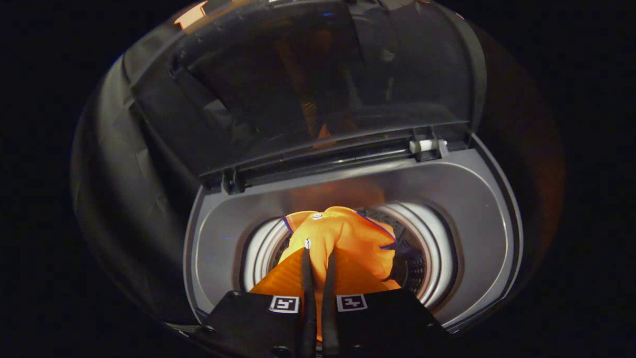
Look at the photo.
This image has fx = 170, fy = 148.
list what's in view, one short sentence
An orange garment, a gripper with two marker tags, a round metal drum, a grey rim around it and a dark raised lid.
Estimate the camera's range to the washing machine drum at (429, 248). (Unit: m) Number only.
0.157
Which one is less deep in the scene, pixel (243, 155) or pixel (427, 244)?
pixel (427, 244)
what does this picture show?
A gripper is at an orange garment in the opening of what looks like a washing machine, with its dark lid raised.
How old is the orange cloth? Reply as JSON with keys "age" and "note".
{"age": null, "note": "can't tell the cloth's age from a photo"}
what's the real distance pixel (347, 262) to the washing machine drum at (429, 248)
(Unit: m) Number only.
0.130
